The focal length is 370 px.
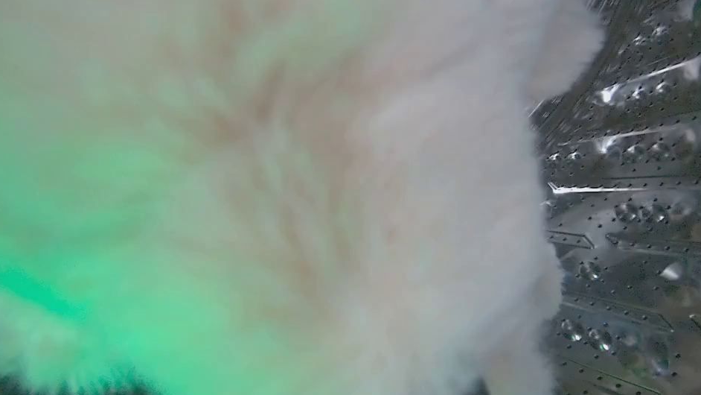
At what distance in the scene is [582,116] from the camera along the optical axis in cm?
30.4

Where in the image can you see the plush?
(266, 176)

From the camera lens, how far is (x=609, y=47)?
28.9 centimetres

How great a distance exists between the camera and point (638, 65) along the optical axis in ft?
0.89

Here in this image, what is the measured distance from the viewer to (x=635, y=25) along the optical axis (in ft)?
0.90

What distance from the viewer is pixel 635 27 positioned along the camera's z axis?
0.27 m
